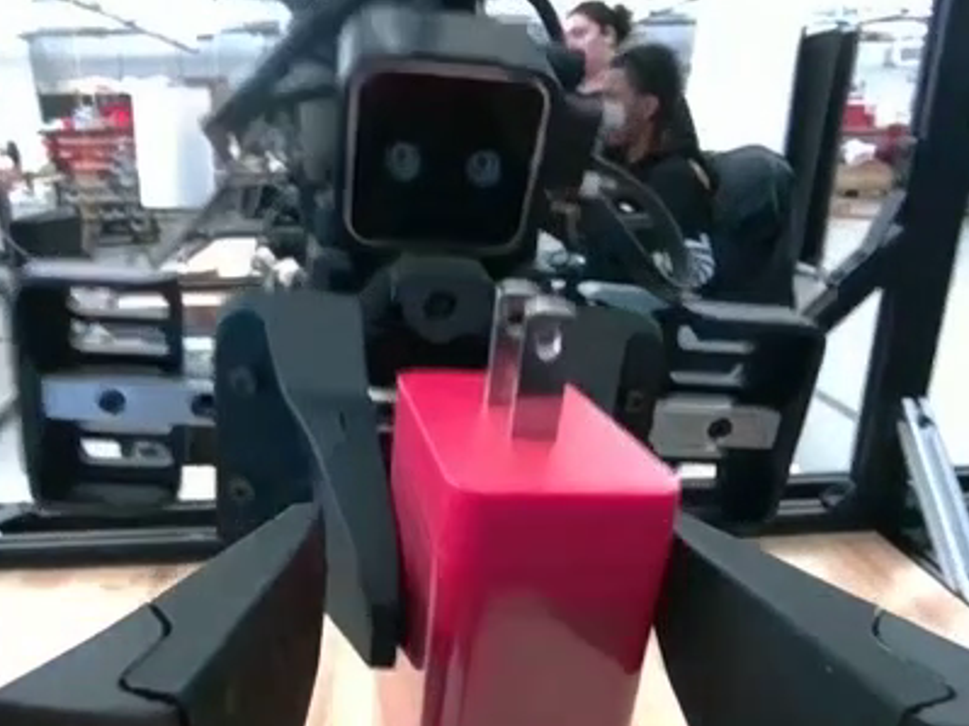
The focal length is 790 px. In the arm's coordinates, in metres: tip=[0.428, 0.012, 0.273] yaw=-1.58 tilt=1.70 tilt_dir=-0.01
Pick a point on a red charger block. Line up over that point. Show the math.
Red charger block: at (537, 518)
Going straight down, the gripper lands at: (487, 556)
Offset right in the picture ≈ 0.004 m
Offset up in the picture ≈ -0.020 m, ignoring height (the point only appears above the landing spot because of the viewpoint)
Picture right, in the arm's axes = (cos(yaw), sin(yaw)) = (cos(-1.58), sin(-1.58)) = (-0.009, -1.000)
Picture up, in the arm's axes = (-sin(yaw), cos(yaw)) = (1.000, -0.009)
Move = offset right · picture right + offset up · picture up = 0.004 · (-0.009, -1.000) + (-0.020) · (1.000, -0.009) = (-0.020, -0.004) m
Goal = tip + move = (0.428, 0.012) + (-0.020, -0.004) = (0.408, 0.008) m
Distance to move = √((-0.020)² + (-0.004)²) = 0.02040 m
Lined up before the move (within 0.02 m)? 0.02040 ≥ 0.02, so no
